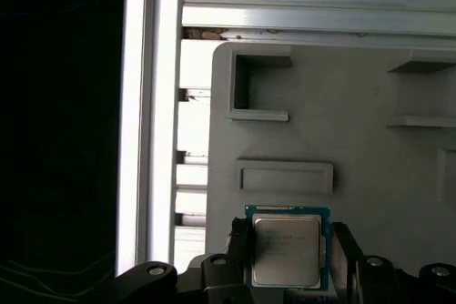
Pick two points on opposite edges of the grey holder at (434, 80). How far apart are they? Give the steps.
Actual span ≈ 3.8 cm
Edges: (429, 126), (431, 52)
Apparent span = √((431 - 429)² + (126 - 52)²) = 74 px
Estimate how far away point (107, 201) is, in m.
1.071
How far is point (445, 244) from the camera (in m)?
0.221
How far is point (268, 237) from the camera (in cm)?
15.6
